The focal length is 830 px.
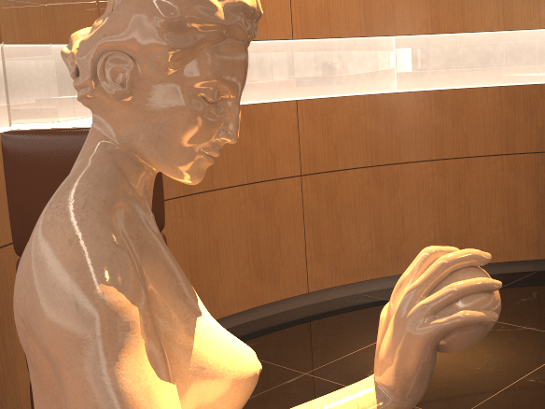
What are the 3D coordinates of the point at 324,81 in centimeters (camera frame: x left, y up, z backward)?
(-36, 85, -568)

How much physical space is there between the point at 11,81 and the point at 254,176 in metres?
2.43

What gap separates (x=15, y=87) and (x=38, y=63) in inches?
5.1

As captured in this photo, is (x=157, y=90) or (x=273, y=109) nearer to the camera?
(x=157, y=90)

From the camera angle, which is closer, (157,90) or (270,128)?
(157,90)

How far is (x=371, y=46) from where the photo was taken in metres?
5.79

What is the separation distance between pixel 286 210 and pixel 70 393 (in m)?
4.85

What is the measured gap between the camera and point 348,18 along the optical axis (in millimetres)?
5687

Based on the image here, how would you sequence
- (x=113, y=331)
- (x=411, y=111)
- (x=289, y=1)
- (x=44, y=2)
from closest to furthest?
(x=113, y=331), (x=44, y=2), (x=289, y=1), (x=411, y=111)

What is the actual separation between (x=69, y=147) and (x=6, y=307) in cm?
116

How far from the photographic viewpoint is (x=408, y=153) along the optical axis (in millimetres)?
5981

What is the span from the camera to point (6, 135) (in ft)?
10.6

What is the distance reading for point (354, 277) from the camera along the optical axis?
235 inches

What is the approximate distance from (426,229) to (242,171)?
1.57 m

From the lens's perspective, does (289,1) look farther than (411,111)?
No

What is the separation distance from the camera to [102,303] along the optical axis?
31.2 inches

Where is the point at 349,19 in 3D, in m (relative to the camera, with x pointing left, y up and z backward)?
(-0.53, 1.29, -5.69)

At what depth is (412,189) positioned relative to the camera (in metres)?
6.03

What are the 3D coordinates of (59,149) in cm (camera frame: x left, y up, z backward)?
(79, 20, -317)

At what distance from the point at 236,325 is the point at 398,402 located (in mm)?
4754

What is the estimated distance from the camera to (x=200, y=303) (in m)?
0.96

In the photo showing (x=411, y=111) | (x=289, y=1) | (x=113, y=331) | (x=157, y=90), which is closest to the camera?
(x=113, y=331)

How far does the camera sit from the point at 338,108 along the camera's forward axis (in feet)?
18.8
